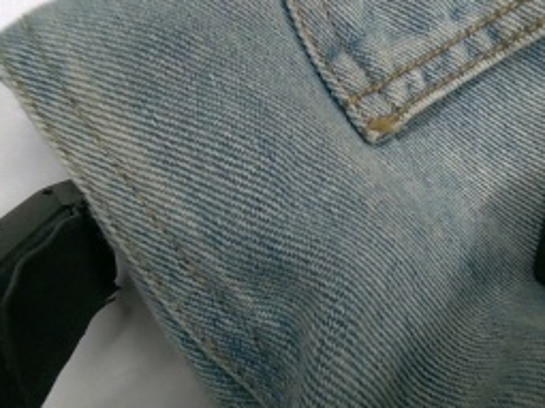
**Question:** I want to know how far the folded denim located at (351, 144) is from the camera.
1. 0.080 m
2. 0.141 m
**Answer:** 1

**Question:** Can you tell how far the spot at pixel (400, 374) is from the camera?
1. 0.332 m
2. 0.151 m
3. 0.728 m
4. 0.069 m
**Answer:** 4

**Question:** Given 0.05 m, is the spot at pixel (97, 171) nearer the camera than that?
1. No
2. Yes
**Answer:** 1

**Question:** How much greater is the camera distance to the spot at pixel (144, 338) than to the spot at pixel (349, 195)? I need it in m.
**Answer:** 0.026 m

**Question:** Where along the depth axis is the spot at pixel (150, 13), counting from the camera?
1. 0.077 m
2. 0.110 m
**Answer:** 1

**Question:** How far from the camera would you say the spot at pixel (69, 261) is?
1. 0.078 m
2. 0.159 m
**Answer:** 1

